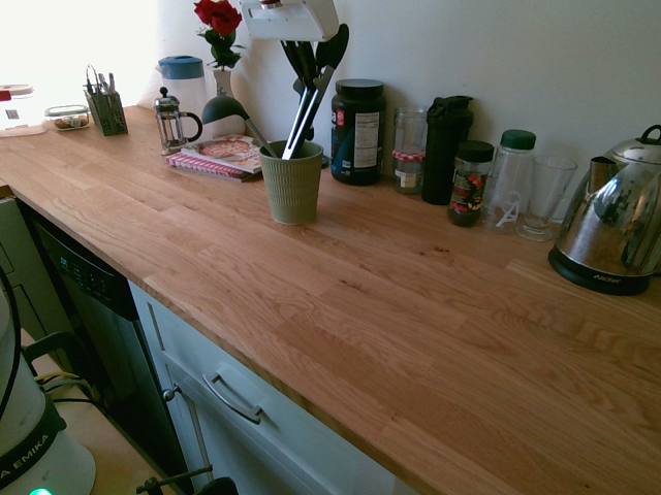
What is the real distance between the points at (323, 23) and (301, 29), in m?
0.052
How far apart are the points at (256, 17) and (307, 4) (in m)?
0.145
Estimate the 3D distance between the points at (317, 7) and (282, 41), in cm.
12.9
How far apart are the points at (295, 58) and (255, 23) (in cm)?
9.1
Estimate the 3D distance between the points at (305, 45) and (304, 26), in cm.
5.8
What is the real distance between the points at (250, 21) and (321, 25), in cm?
17.7
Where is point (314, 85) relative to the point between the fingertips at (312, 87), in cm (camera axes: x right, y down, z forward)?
0.4, -0.1, -0.8
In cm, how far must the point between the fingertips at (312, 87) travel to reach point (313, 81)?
1.5
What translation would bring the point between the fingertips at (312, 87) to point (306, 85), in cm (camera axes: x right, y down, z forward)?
-1.1, 0.0, -1.0
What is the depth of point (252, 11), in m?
0.698
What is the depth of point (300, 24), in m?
0.641
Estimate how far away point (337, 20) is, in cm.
62.8
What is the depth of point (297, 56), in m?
0.711
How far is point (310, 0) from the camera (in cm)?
59.0
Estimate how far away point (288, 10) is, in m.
0.640
